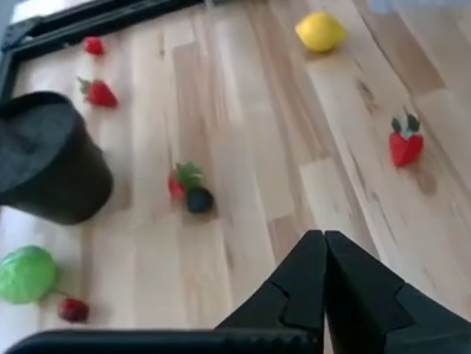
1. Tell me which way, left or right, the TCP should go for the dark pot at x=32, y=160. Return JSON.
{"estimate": "left"}
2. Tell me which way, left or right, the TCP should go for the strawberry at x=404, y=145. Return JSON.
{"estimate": "right"}
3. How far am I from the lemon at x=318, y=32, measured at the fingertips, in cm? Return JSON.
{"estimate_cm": 39.3}
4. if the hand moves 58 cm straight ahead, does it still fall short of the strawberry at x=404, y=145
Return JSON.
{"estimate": false}
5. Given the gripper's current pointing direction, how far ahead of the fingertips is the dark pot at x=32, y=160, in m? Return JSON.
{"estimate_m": 0.247}
